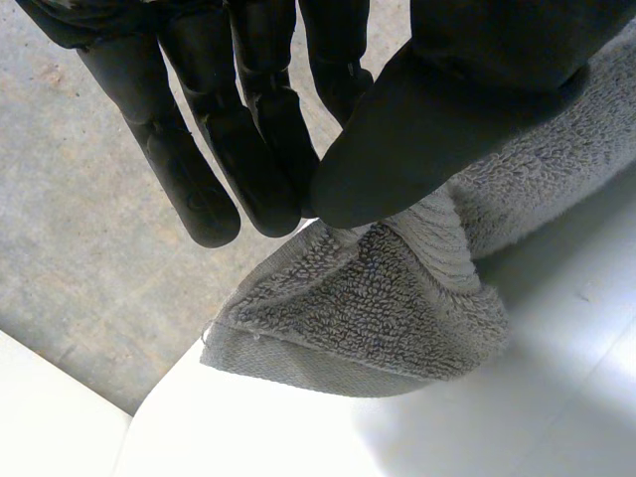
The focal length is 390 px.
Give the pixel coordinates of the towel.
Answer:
[378,318]

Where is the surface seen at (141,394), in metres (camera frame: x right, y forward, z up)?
(-0.288, 0.630, -0.248)

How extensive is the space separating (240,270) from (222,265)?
0.03 metres

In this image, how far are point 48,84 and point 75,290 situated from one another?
29.8 centimetres

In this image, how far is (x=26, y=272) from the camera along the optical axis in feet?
1.85

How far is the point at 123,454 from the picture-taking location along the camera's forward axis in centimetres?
50.8

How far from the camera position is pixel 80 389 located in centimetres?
57.8

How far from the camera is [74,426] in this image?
0.51 meters

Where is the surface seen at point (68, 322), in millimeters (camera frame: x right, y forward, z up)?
(-381, 588, -123)

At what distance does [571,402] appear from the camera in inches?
5.76

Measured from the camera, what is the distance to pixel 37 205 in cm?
55.8

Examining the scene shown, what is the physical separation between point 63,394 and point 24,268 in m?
0.19

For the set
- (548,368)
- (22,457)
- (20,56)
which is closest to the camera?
(548,368)

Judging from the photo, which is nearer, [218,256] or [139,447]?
[139,447]

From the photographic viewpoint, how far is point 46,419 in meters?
0.48

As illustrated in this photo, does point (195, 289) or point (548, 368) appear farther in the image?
point (195, 289)

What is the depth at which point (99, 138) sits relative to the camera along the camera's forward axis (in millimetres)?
569

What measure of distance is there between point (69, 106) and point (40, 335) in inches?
13.40
